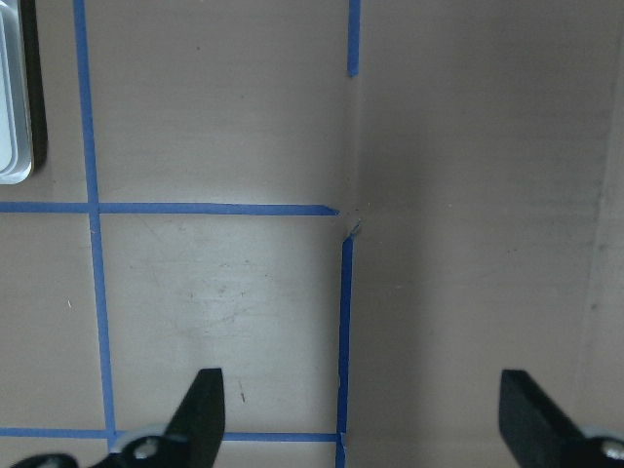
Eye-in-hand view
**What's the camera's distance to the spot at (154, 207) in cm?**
Estimated at 42.3 centimetres.

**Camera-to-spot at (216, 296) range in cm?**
44.4 centimetres from the camera.

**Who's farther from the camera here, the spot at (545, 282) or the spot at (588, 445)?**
Probably the spot at (545, 282).

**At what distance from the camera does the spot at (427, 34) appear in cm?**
It's 39.5 centimetres away.

